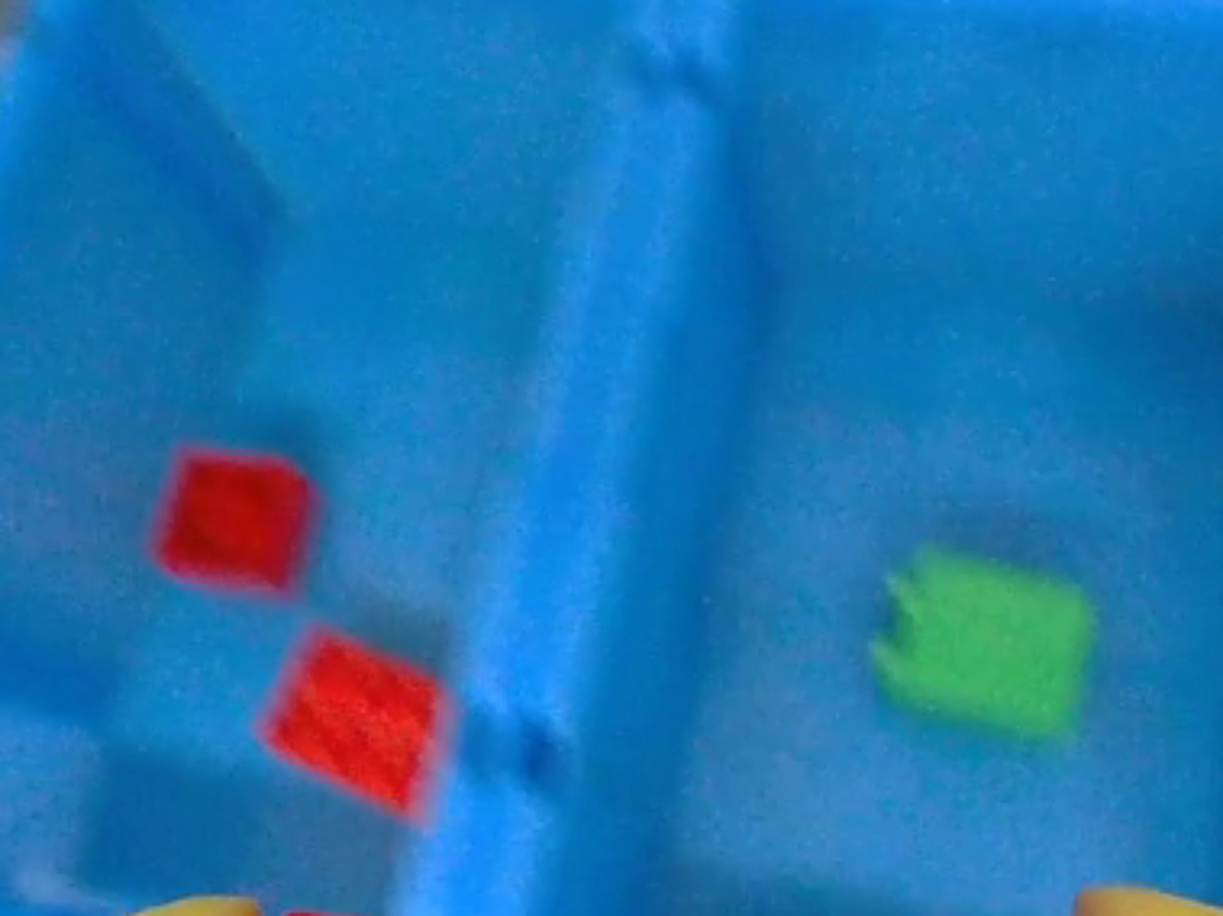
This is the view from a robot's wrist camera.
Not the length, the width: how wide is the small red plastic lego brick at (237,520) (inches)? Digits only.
1.5
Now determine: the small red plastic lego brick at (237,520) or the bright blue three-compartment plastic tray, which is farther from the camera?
small red plastic lego brick
